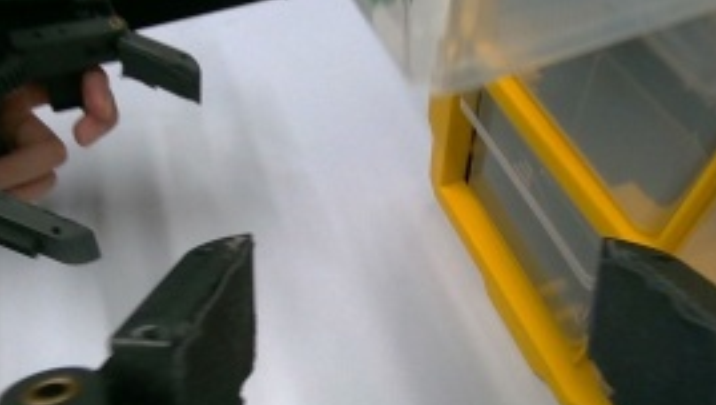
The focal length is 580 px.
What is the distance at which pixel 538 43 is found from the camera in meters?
0.104

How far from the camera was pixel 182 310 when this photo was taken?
7.4cm

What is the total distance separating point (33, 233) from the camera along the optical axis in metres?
0.208

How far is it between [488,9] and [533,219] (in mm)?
184

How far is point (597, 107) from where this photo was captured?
0.651ft

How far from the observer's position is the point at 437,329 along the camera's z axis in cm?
30.5

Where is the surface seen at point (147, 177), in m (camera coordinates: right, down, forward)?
(-0.135, -0.016, 0.376)

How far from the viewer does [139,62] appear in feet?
0.893

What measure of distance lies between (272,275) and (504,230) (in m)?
0.131

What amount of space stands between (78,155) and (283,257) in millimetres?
164

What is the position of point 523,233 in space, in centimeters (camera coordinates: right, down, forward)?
(8.1, 1.5, 28.1)

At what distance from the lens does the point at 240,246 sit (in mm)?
93

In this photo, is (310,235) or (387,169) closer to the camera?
(310,235)

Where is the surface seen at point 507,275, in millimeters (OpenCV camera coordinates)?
(76, 38, 294)

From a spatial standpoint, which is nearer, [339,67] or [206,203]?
[206,203]

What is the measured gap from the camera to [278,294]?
32.2cm

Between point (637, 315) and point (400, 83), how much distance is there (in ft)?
1.154

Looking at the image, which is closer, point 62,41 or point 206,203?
point 62,41

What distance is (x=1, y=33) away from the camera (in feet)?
0.821

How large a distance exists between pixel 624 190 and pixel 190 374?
6.72 inches

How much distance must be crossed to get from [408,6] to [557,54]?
0.029m

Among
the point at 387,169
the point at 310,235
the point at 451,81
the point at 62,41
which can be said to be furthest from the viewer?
the point at 387,169

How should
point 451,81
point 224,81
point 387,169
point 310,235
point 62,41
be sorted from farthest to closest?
point 224,81, point 387,169, point 310,235, point 62,41, point 451,81
